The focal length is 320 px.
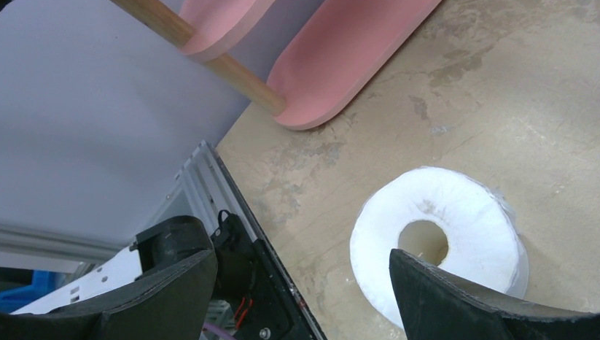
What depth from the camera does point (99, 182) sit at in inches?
22.60

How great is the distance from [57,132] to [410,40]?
0.54 metres

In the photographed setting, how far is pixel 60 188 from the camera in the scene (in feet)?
1.78

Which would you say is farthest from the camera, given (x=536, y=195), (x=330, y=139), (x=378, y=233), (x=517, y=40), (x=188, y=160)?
(x=188, y=160)

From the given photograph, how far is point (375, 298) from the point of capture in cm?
22.1

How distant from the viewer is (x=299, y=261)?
40.0cm

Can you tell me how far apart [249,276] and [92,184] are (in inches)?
14.41

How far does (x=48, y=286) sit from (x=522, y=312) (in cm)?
114.6

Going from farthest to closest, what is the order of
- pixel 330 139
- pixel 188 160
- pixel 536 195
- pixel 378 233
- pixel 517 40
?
pixel 188 160, pixel 330 139, pixel 517 40, pixel 536 195, pixel 378 233

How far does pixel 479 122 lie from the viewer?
1.056 feet

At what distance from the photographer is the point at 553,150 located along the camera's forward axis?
0.27 m

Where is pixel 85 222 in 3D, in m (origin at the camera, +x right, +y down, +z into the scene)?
(-0.409, 0.101, 0.603)

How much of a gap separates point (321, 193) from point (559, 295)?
0.840 feet

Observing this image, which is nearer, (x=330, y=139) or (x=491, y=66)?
(x=491, y=66)

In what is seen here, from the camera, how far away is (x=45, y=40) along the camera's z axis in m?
0.42

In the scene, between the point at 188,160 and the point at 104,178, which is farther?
the point at 188,160

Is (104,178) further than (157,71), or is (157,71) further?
(104,178)

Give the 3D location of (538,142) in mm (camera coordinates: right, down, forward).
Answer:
(218, -25, 283)

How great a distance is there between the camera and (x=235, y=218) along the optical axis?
48.3 centimetres

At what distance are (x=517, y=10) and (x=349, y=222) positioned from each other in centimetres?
29.8

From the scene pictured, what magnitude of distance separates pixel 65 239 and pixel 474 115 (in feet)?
2.28

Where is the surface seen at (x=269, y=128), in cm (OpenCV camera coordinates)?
(-5.1, -6.8, 52.7)

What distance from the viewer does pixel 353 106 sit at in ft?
1.42
